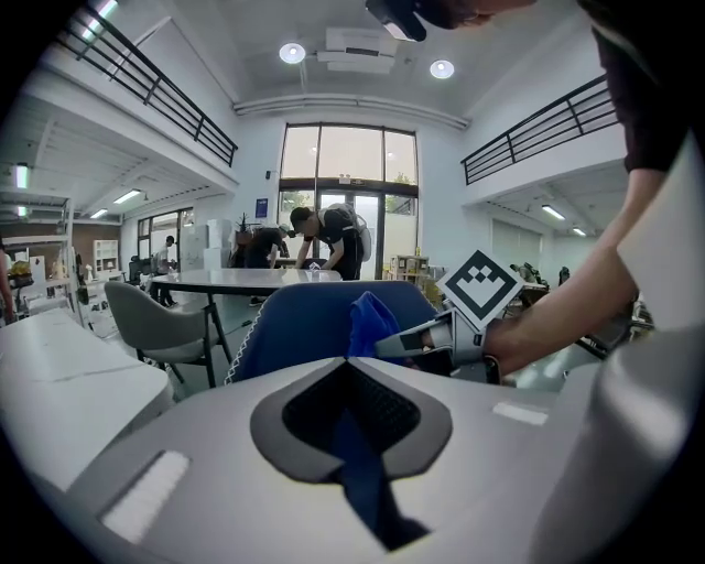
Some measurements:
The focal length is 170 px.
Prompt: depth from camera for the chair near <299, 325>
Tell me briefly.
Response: Looking through the camera, the chair near <299, 325> is about 0.7 ft away.

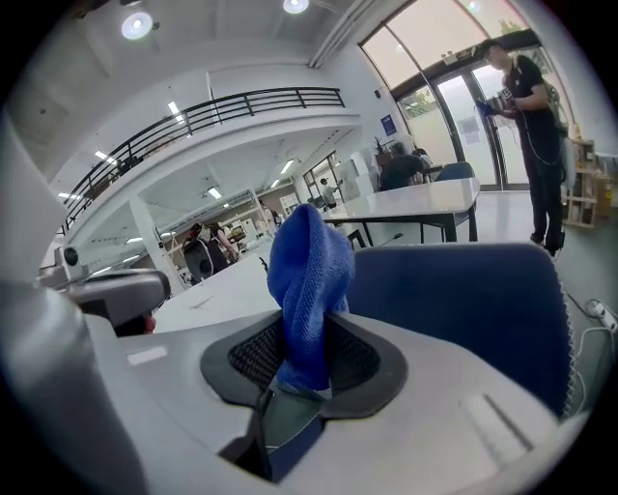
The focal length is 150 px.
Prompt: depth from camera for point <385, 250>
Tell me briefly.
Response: Looking through the camera, point <385, 250> is about 0.6 ft away.

